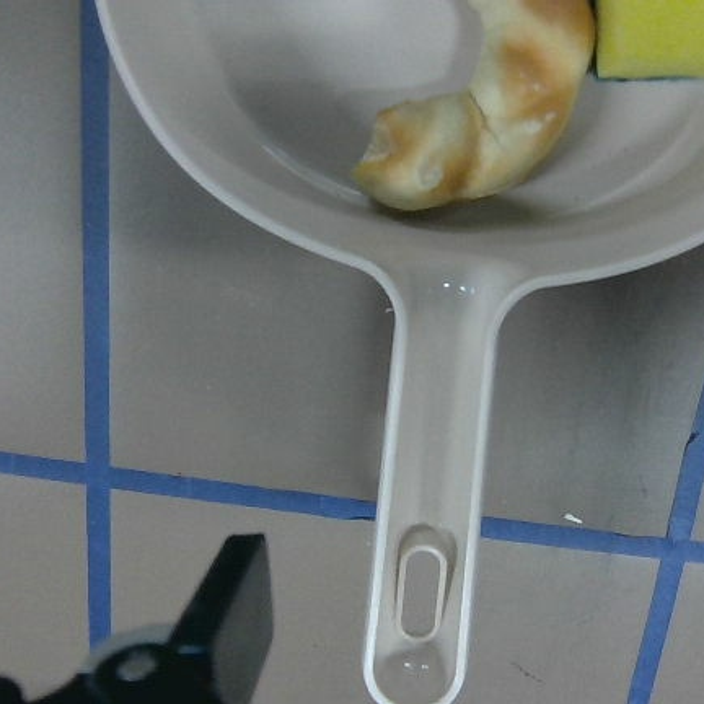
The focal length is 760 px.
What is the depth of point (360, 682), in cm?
33.9
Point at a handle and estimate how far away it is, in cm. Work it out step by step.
Position in the image: (452, 305)
Opposite edges: (380, 486), (481, 493)
Size in the image = sqrt((481 - 380)^2 + (493 - 486)^2) = 101 px
Physical size: about 3.1 cm
Distance from the camera = focal length * physical size / size in the image = 760 * 3.1 / 101 = 23.3 cm
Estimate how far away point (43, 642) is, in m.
0.336
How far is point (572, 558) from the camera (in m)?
0.317
